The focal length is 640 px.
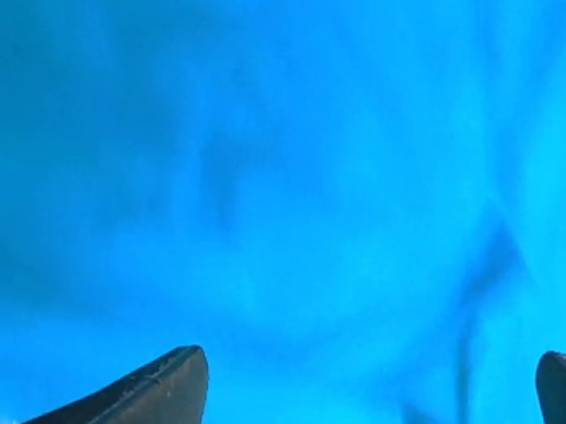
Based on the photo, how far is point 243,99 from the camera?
199 millimetres

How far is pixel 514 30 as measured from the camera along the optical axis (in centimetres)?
23.8

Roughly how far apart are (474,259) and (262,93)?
0.121 metres

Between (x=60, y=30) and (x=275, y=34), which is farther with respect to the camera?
(x=275, y=34)

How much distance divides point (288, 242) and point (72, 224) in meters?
0.069

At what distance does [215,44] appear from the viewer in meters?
0.192

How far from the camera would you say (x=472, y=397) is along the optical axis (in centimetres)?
29.0

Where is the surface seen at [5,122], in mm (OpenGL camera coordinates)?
(-70, 22, -176)

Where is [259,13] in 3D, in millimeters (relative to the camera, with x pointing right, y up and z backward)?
(-6, 57, -194)

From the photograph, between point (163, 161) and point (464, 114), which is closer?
point (163, 161)

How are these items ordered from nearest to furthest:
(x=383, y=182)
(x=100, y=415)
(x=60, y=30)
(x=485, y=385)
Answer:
(x=100, y=415), (x=60, y=30), (x=383, y=182), (x=485, y=385)

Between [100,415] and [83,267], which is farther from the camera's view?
[83,267]

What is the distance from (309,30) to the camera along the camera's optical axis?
7.91 inches

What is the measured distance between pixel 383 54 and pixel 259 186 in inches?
2.36

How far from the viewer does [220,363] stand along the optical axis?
0.733 feet

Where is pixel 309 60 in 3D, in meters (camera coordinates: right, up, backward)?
(0.009, 0.047, -0.204)

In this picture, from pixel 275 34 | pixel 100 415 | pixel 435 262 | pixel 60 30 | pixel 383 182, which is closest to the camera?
pixel 100 415

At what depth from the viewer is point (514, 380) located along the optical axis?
301mm

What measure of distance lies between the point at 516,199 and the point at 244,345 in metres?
0.132

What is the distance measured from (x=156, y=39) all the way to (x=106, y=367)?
10.0 centimetres

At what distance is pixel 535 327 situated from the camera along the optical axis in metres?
0.297

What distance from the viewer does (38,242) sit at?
0.611 ft

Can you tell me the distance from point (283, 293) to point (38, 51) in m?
0.105
